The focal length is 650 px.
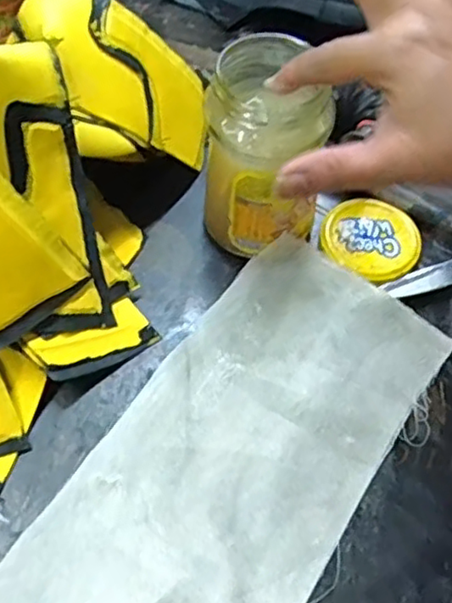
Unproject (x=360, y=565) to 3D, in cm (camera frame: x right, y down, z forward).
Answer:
(7.6, 14.8, 35.5)

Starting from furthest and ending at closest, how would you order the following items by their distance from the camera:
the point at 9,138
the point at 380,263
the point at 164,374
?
the point at 380,263 → the point at 164,374 → the point at 9,138

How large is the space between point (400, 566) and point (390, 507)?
3.3cm

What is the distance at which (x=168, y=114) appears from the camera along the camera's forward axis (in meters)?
0.47

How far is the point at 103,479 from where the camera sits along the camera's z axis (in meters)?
0.38

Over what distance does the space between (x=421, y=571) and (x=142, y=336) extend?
0.728 ft

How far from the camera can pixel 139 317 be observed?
1.416 feet

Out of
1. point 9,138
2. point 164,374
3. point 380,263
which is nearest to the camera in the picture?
point 9,138

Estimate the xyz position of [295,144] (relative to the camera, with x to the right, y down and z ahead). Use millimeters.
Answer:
(41, -92, 388)

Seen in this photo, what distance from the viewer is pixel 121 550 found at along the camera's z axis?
14.08 inches

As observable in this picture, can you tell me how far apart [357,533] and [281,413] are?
0.08 metres

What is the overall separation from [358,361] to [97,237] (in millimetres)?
188

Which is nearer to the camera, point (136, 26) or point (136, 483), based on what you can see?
point (136, 483)

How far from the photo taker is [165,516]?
368 mm

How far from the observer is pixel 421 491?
0.38m

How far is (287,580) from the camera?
35.0 centimetres

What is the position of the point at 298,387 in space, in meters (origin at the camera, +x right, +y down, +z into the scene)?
(0.047, 0.055, 0.412)

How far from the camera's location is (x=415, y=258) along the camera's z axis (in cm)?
46.3

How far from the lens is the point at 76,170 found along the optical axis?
0.40 meters

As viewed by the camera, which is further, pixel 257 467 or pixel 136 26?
pixel 136 26

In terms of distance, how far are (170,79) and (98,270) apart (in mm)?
154

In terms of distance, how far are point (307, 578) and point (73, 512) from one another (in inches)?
5.40
